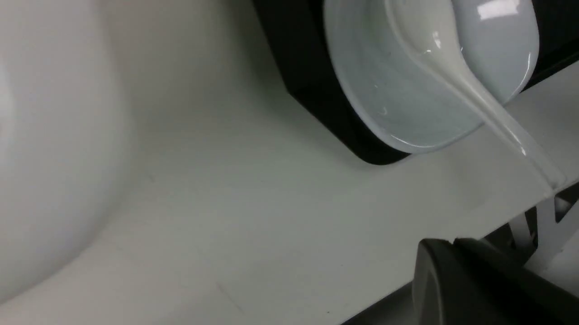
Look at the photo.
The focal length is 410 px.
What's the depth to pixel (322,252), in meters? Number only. 0.263
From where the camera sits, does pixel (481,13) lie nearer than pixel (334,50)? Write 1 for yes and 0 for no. 0
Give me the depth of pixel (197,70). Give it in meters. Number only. 0.223
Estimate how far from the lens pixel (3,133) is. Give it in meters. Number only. 0.199
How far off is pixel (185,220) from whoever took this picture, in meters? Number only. 0.232
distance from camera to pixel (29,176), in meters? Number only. 0.205
